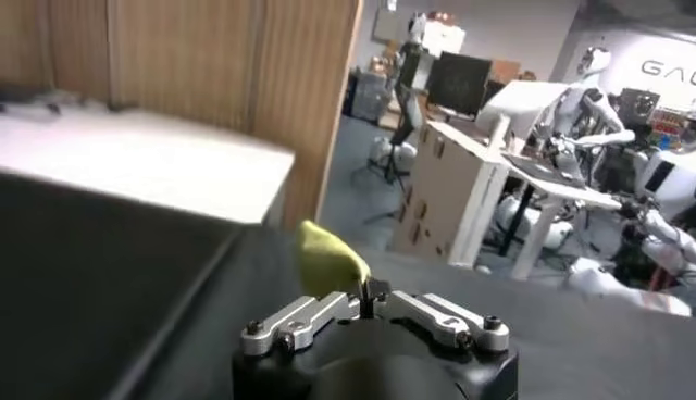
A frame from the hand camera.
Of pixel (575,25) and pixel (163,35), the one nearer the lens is pixel (163,35).
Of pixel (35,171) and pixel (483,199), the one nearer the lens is pixel (35,171).
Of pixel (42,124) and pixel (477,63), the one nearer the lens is pixel (42,124).
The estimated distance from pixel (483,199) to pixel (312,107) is 0.7 meters.
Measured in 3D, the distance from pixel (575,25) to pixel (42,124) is 7.6 meters.
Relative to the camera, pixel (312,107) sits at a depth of 1.1 meters.
